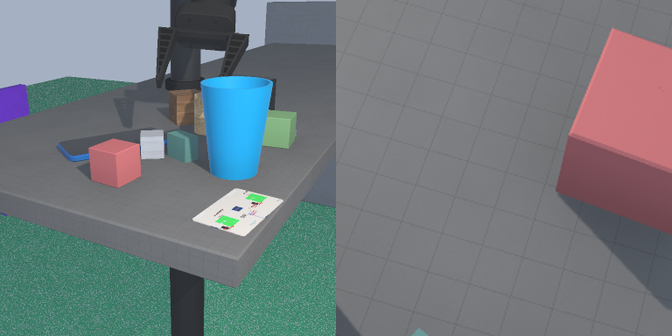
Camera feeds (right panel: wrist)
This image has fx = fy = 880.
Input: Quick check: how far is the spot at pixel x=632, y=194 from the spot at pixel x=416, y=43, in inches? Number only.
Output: 3.7
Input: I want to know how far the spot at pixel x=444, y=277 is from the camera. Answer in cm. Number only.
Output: 26.8
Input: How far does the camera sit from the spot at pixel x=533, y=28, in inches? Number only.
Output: 12.2
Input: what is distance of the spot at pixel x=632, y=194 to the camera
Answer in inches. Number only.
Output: 10.4
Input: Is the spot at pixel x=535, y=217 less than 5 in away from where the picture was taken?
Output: no
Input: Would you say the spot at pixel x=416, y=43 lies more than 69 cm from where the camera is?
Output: no
